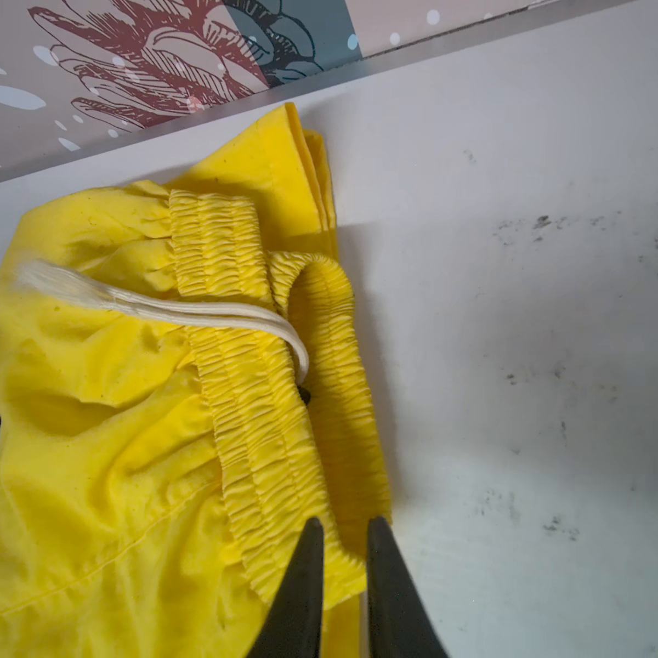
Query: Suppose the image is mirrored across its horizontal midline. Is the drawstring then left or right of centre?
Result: left
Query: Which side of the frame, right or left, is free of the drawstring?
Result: right
